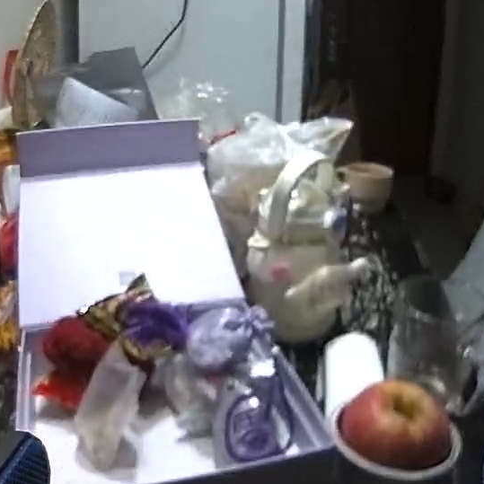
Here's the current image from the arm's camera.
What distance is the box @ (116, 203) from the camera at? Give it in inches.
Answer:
24in from the camera.
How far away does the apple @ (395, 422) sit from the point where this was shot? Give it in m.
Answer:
Around 0.36m.
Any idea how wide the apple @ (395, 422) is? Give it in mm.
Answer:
Something like 78mm.
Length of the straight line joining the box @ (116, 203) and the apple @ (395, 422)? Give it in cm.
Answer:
Around 41cm, point to point.
